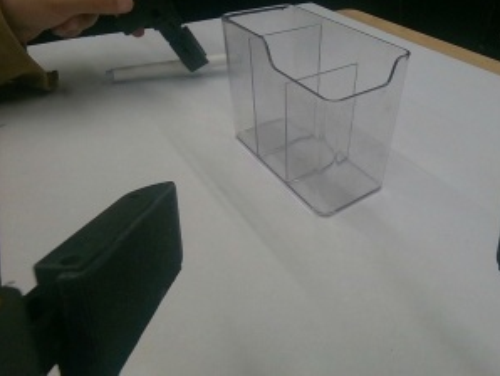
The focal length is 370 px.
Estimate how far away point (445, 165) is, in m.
0.298
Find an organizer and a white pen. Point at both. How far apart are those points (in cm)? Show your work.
Organizer: pixel (326, 123), depth ≈ 20.2 cm
White pen: pixel (166, 69), depth ≈ 41.3 cm
Difference in the image plane ≈ 18.8 cm
Depth difference = 41.3 - 20.2 = 21.1 cm
Straight-line distance = √(difference in the image plane² + depth difference²) = √(18.8² + 21.1²) = 28.3 cm
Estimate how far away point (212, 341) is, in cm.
17.5
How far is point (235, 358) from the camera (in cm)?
17.0
